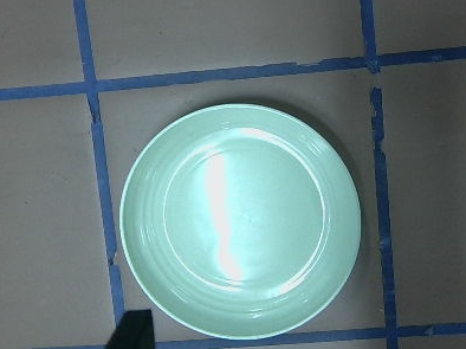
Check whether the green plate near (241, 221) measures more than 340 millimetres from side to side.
No.
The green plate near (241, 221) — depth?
Estimated at 48.3 centimetres.
